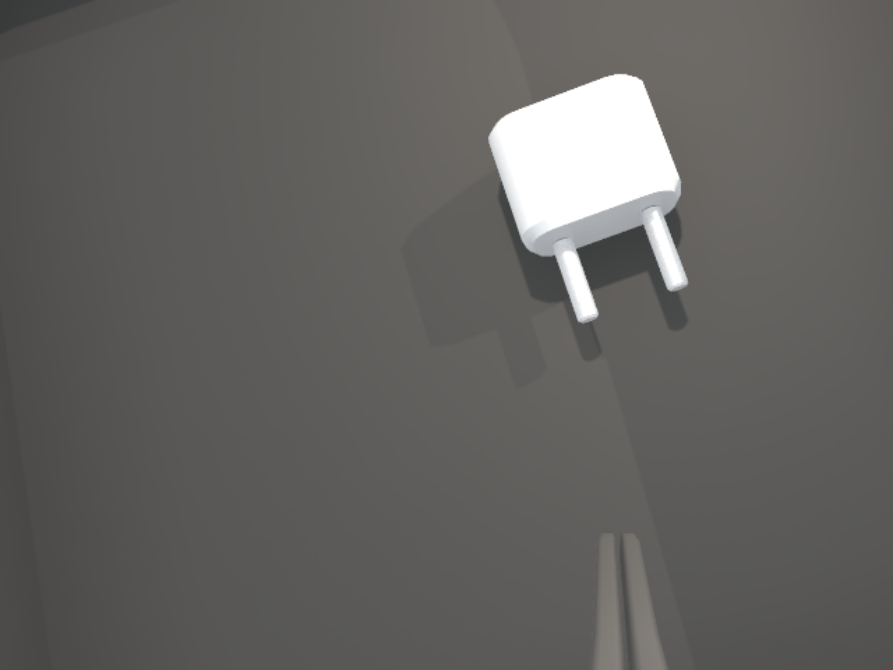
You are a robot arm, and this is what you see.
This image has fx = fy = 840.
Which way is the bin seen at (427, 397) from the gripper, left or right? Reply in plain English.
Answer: With the gripper as reference, the bin seen at (427, 397) sits to the left.
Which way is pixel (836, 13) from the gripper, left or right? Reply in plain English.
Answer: With the gripper as reference, pixel (836, 13) sits to the right.
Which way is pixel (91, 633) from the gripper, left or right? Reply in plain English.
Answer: With the gripper as reference, pixel (91, 633) sits to the left.
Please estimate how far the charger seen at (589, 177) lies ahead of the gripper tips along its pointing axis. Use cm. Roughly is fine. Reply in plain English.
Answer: Along the tool axis, the charger seen at (589, 177) sits beyond the tool tip by 7 cm.
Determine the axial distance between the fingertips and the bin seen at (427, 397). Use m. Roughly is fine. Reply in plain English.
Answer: The gripper's remaining advance to be level with the bin seen at (427, 397) is 0.06 m.
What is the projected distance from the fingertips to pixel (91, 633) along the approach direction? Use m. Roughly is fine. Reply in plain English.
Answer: The fingertips would come level with pixel (91, 633) after a forward move of 0.02 m.
